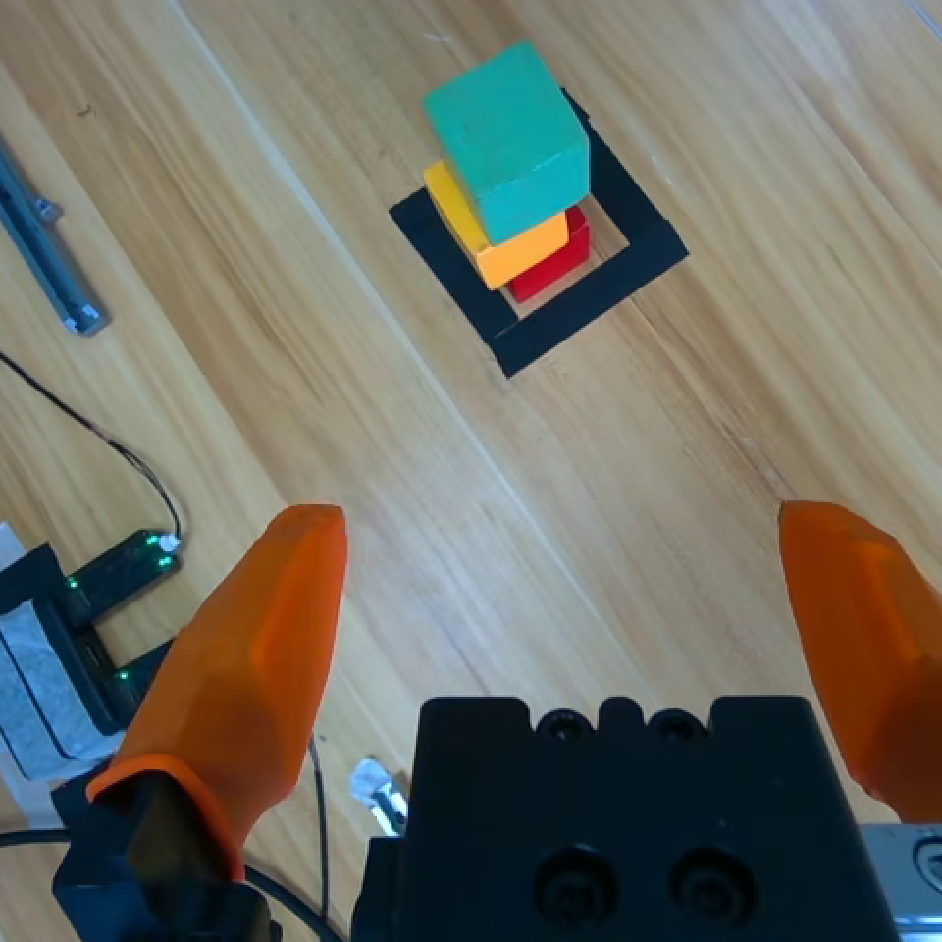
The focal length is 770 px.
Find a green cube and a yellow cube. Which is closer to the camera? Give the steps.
Green cube: pixel (509, 132), depth ≈ 24.2 cm
Yellow cube: pixel (515, 256), depth ≈ 29.9 cm
Depths: 24.2 < 29.9
Closer: green cube
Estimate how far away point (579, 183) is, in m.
0.259
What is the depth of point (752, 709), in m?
0.082
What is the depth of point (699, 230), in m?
0.356
